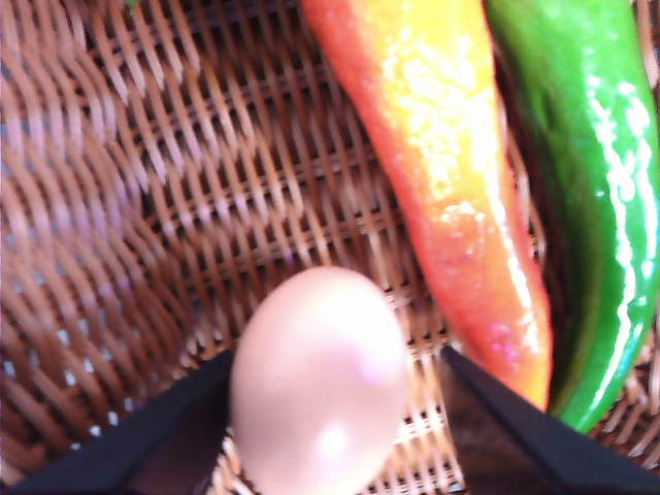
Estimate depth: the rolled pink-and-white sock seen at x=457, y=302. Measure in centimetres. rolled pink-and-white sock not found
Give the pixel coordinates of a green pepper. x=588, y=195
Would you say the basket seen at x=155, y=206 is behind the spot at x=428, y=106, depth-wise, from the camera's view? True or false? true
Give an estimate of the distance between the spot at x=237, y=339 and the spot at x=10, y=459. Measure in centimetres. 6.4 cm
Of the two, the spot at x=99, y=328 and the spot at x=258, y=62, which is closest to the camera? the spot at x=99, y=328
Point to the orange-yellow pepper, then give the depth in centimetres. x=444, y=175, 10.8 cm
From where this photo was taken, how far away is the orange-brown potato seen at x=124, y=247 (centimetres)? not in the image
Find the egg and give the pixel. x=319, y=383
